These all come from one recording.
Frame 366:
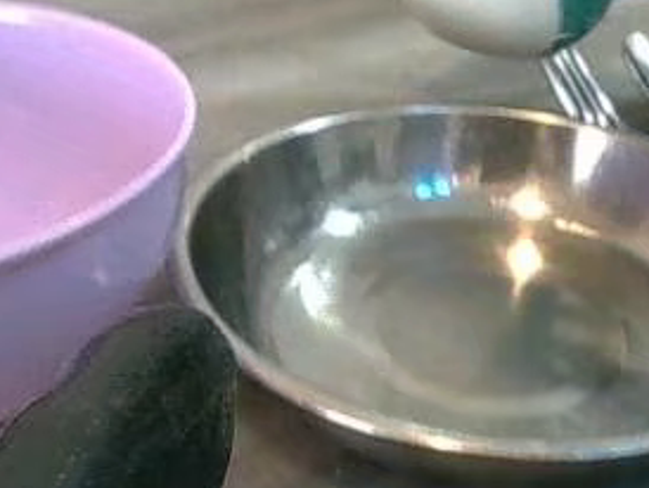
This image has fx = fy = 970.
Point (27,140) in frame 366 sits 25.6 cm from the camera.
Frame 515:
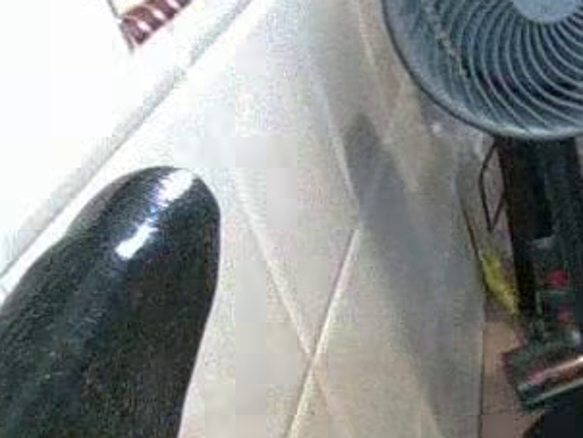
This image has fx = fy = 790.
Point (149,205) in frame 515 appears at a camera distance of 9.1 cm.
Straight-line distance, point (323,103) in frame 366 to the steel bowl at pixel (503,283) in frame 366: 13.6 cm.
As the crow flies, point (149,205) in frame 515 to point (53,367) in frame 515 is 2.7 cm.
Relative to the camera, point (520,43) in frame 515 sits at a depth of 58.3 cm.
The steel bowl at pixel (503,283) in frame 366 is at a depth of 26.6 cm.
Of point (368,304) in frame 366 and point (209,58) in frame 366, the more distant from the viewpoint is point (209,58) in frame 366.
